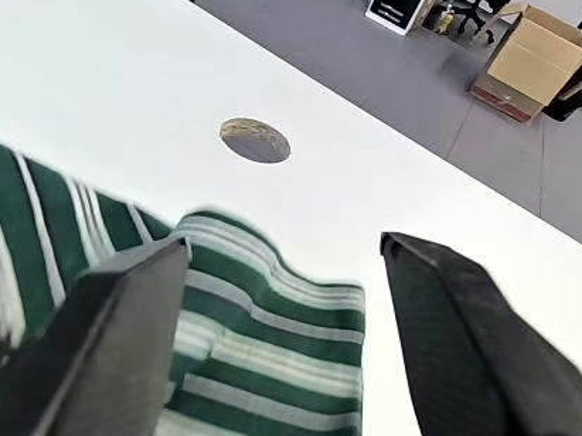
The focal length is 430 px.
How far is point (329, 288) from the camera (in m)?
0.210
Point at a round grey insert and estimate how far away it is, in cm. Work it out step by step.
Pixel: (255, 138)
Opposite edges: (223, 124), (288, 157)
Size in pixels = sqrt((288 - 223)^2 + (157 - 124)^2) = 73 px
True size: about 5.1 cm
Depth = focal length * true size / size in pixels = 430 * 5.1 / 73 = 30.0 cm
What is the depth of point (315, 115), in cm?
34.5
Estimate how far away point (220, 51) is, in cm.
36.7
